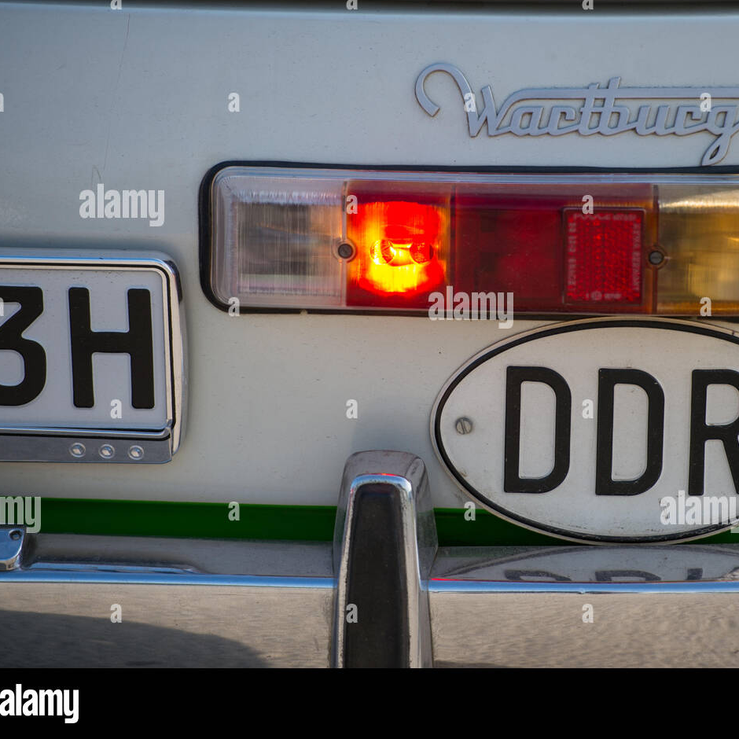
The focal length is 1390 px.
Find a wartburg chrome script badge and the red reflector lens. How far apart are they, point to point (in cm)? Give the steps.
Wartburg chrome script badge: at (611, 112), depth ≈ 86.7 cm
Red reflector lens: at (604, 256), depth ≈ 85.1 cm
Difference across the image ≈ 9.1 cm
Depth difference = 86.7 − 85.1 = 1.6 cm
Straight-line distance = √(difference across the image² + depth difference²) = √(9.1² + 1.6²) = 9.2 cm
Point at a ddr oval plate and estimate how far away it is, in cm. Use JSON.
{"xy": [630, 428], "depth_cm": 89.7}
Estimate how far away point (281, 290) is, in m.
0.869
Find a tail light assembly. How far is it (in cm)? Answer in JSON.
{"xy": [508, 240], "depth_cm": 85.4}
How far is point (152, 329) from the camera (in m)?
0.885
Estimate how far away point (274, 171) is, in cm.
86.2
